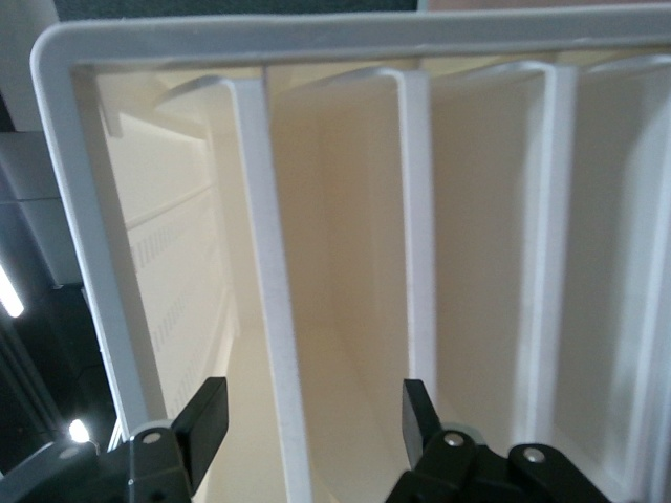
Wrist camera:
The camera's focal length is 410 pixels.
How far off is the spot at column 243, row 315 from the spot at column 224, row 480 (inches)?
9.5 inches

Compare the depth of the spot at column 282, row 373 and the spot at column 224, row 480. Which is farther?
the spot at column 224, row 480

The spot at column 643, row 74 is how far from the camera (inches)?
7.7 inches

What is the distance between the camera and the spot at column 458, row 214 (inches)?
9.8 inches

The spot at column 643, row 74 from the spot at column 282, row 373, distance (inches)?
8.8 inches

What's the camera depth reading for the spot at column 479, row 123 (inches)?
8.8 inches

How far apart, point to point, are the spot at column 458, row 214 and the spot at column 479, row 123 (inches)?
2.1 inches

